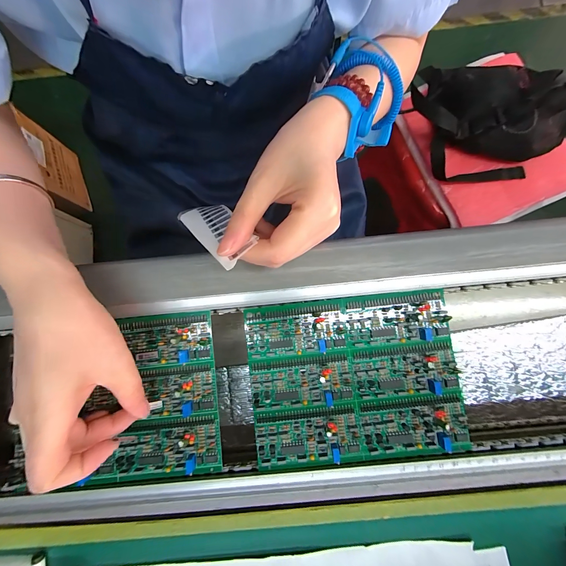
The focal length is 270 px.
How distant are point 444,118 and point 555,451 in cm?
47.4

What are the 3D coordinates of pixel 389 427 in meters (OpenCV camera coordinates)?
(0.084, 0.114, 0.213)

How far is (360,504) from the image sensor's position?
0.194m

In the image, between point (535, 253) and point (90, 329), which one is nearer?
point (90, 329)

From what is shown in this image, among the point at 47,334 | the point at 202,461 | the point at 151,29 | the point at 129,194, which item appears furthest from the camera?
the point at 129,194

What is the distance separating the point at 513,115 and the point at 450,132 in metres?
0.091

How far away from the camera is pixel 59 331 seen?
156 mm

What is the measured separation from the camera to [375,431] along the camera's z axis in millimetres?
212

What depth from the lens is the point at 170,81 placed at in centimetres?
20.2

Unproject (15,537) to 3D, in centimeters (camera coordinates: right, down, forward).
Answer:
(-19.7, 18.8, 20.0)

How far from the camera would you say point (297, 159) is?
0.165 meters

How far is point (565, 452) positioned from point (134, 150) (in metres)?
0.517

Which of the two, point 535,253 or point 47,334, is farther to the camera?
point 535,253

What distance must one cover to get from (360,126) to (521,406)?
346 mm

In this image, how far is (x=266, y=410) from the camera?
21.6cm

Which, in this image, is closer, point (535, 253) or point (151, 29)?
point (151, 29)

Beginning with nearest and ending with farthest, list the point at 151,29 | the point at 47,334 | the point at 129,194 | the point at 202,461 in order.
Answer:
the point at 47,334 < the point at 151,29 < the point at 202,461 < the point at 129,194

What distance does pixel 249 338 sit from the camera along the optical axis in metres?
0.225

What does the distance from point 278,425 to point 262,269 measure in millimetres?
126

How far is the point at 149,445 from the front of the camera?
0.711ft

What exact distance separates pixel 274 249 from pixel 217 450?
0.550 feet

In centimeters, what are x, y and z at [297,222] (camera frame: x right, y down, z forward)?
(0.9, -3.5, 15.6)

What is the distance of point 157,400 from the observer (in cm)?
21.9
